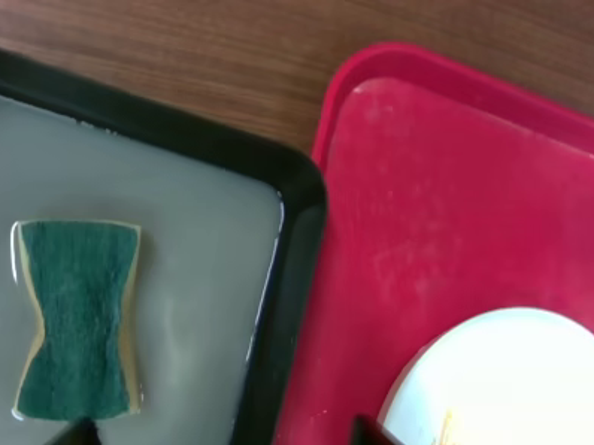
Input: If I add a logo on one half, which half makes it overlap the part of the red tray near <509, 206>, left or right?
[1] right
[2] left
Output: [1] right
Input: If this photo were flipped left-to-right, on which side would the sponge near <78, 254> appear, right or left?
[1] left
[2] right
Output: [2] right
